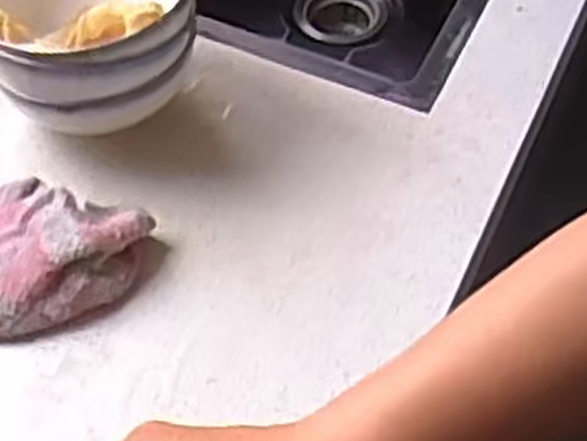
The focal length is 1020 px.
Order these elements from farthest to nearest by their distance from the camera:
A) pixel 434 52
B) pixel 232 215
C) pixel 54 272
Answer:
pixel 434 52 → pixel 232 215 → pixel 54 272

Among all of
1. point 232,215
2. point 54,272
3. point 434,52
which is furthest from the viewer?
point 434,52

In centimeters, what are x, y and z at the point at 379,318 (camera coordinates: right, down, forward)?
(5.6, 6.4, 67.5)

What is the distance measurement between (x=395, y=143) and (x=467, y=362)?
0.41 meters

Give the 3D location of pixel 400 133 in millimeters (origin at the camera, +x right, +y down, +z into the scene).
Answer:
(81, -66, 776)

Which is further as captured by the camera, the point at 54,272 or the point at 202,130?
the point at 202,130

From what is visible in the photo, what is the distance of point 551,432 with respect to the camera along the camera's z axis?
1.235ft

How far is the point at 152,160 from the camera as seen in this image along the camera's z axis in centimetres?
75.2

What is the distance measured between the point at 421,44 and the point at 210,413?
62.8 centimetres

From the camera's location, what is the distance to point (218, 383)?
657mm

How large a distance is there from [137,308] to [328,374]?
0.13m

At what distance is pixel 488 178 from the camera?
2.436 feet

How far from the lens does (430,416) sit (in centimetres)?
37.6

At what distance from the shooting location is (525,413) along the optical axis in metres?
0.38

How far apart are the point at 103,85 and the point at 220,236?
0.429ft

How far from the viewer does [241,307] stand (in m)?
0.69

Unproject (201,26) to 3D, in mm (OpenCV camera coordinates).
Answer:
(-77, -160, 842)

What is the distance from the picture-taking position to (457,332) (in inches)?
15.28

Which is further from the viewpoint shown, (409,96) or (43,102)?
(409,96)

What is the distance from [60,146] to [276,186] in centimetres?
15.8

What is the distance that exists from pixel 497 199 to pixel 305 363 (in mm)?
187

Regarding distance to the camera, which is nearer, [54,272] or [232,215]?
[54,272]

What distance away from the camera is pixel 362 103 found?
2.602 ft
